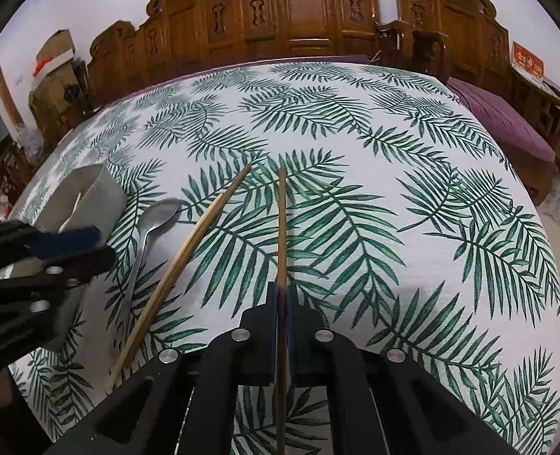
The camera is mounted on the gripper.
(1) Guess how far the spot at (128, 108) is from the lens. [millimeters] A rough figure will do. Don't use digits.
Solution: Five hundred five millimetres.
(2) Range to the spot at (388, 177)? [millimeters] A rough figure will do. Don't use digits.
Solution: One hundred ninety-two millimetres.
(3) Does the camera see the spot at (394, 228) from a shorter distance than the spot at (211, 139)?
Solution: Yes.
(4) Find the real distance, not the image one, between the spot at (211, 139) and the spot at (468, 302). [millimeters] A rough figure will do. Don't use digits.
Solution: Three hundred seventeen millimetres.
